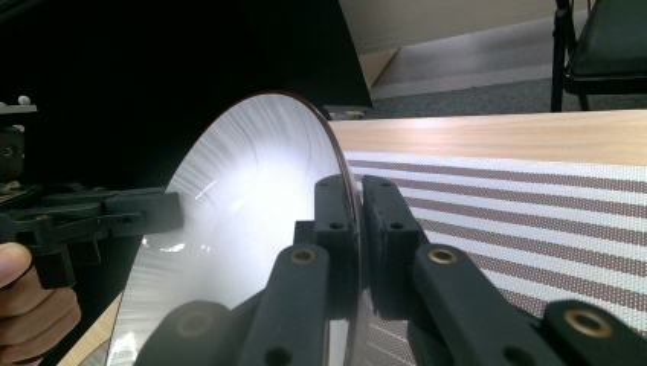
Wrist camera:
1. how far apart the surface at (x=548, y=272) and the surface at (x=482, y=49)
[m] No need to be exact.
1.75 metres
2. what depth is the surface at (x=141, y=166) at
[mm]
1226 millimetres
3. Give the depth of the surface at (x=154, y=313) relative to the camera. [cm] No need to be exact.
20 centimetres
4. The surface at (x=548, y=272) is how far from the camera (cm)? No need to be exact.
22 centimetres
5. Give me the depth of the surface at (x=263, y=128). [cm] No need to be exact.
18 centimetres
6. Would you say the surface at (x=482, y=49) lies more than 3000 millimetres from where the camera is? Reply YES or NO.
NO
